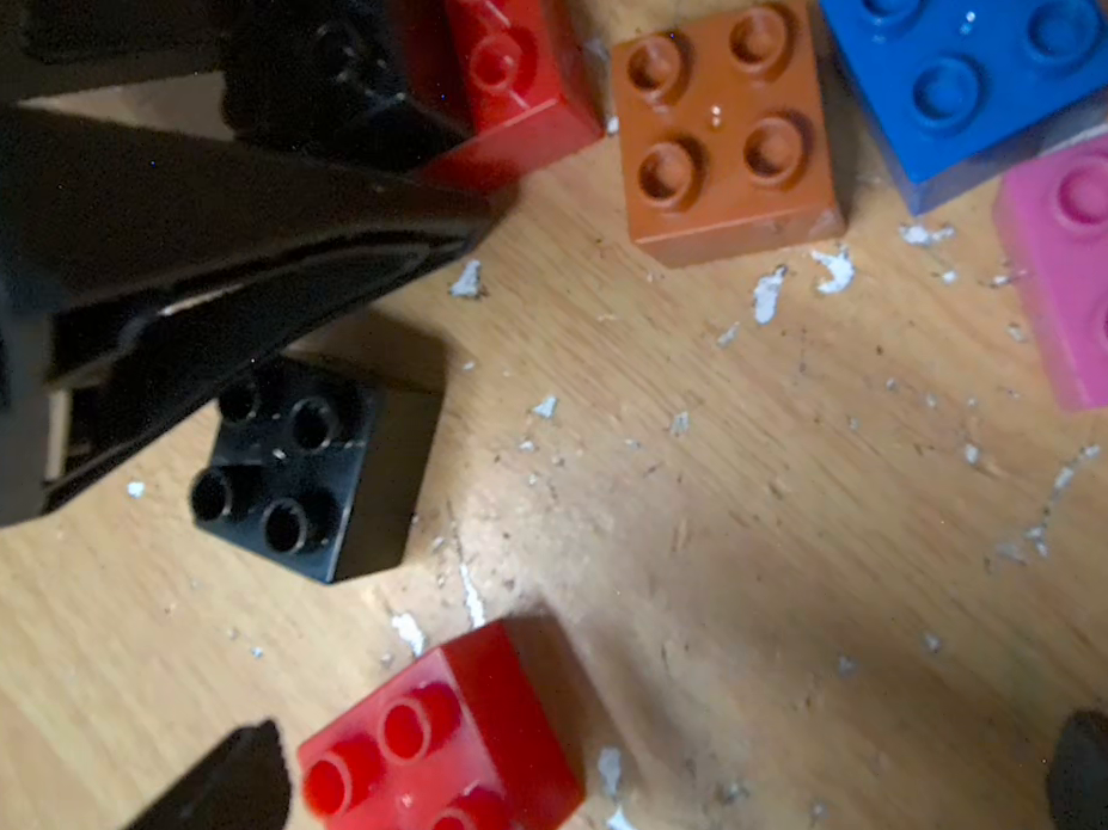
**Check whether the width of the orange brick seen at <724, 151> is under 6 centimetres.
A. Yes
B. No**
A

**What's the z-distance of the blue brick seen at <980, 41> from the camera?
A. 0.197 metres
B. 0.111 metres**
B

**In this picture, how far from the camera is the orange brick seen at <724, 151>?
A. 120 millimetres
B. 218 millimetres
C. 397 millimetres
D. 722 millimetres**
A

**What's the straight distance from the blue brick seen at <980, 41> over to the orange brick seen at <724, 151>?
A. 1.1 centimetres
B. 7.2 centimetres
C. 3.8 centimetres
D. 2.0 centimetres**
C

